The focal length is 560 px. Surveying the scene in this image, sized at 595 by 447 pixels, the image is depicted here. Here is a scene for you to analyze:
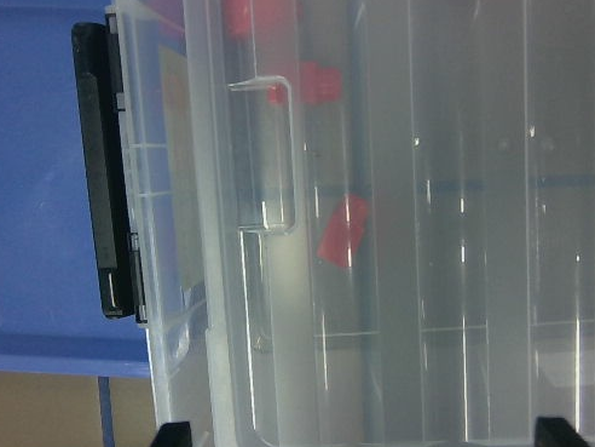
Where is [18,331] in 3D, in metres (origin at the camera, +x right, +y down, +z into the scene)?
(-0.249, 0.096, 0.508)

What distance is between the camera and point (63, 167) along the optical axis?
1.600ft

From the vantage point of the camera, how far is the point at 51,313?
1.652ft

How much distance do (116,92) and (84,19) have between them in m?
0.233

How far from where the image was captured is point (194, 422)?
0.310 meters

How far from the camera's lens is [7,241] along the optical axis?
1.636ft

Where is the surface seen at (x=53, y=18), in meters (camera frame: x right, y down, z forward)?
(-0.202, -0.170, 0.473)

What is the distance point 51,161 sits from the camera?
488 mm

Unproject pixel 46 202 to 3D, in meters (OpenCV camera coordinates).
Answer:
(-0.217, -0.018, 0.492)

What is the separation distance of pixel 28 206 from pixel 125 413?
204 millimetres

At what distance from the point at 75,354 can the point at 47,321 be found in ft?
0.133

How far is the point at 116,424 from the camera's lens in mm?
516

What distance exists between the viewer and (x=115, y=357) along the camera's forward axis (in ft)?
1.608

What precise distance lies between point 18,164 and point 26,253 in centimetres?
7.8

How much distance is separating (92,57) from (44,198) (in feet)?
0.783

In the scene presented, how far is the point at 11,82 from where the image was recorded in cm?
48.3

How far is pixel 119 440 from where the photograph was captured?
0.519m

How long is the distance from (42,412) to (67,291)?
11.9 cm
